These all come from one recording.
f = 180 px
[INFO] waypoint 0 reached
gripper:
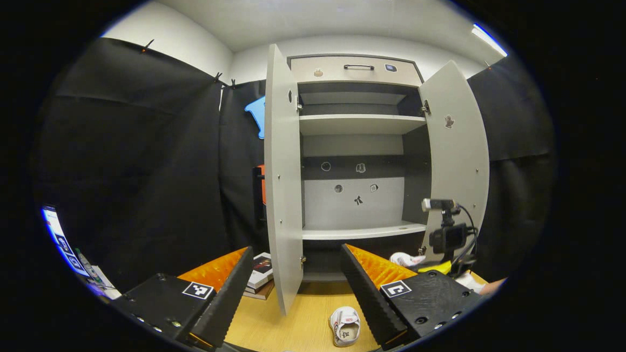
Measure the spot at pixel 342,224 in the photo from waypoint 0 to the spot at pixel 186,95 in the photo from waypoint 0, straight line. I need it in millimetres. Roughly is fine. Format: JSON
{"answer_mm": 1117}
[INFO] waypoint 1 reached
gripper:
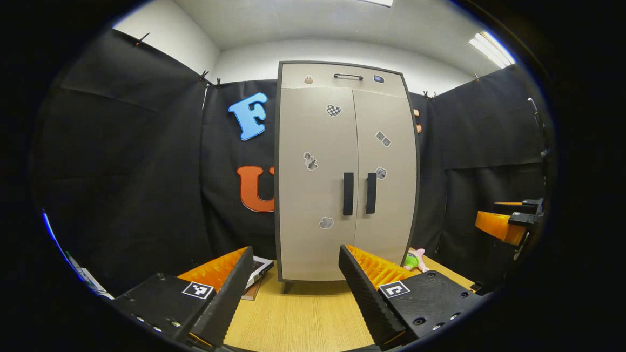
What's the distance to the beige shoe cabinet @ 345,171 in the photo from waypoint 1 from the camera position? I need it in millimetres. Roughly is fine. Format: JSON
{"answer_mm": 501}
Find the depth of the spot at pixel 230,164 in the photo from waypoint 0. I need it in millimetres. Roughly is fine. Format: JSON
{"answer_mm": 959}
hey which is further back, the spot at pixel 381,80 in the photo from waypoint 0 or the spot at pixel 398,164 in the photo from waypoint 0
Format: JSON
{"answer": "spot at pixel 398,164 in the photo from waypoint 0"}
